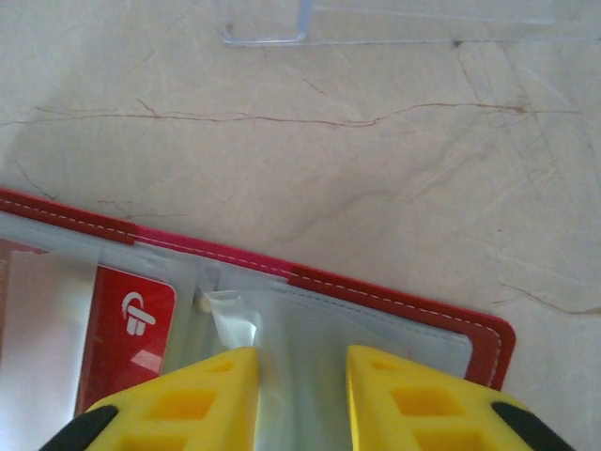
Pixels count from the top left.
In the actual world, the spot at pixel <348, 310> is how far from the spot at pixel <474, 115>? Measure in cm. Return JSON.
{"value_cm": 6.0}

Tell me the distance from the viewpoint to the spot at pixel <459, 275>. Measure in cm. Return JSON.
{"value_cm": 9.5}

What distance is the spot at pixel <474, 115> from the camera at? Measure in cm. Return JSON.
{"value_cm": 9.3}

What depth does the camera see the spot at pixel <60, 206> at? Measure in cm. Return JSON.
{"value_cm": 10.7}

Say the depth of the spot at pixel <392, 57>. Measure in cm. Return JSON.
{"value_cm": 9.5}

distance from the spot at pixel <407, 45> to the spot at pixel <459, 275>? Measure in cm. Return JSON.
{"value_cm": 6.1}

